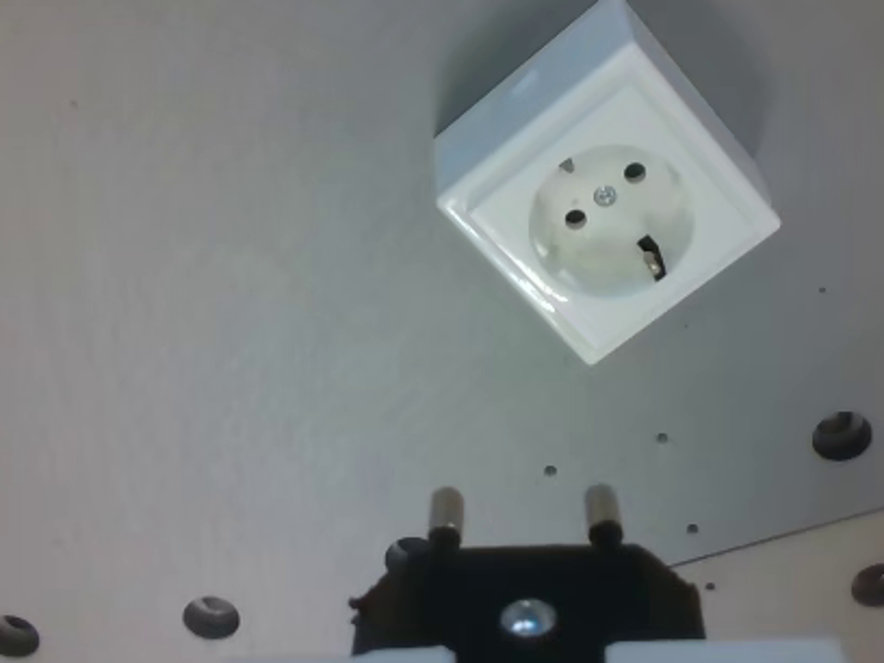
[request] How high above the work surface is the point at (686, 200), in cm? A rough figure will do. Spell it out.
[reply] five centimetres
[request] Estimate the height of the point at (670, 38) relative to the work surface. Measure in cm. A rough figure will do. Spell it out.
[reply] zero centimetres
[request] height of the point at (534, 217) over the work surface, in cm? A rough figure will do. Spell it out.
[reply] five centimetres
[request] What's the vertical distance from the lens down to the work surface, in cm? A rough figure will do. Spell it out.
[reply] thirty-four centimetres
